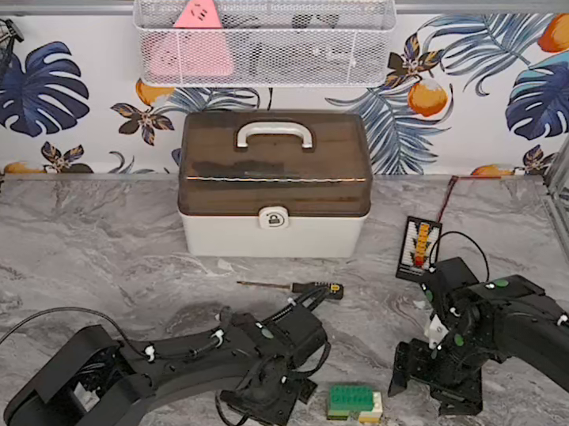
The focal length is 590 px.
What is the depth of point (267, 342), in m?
0.68
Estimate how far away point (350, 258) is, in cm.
109.1
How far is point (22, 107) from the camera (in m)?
1.14
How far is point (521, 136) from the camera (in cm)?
118.5
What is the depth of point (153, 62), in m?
0.92
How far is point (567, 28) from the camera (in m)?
1.00
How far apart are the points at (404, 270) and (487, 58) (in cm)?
40.4
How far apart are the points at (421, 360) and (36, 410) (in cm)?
50.7
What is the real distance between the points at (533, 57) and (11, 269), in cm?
101.6
